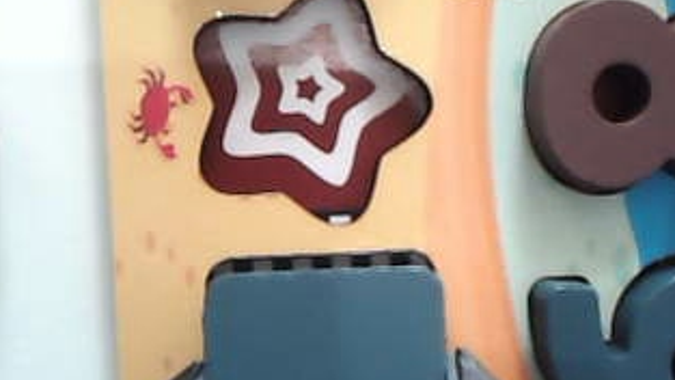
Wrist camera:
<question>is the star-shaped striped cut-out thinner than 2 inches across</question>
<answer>yes</answer>
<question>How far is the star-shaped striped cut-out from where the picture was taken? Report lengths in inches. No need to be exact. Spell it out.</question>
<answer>six inches</answer>
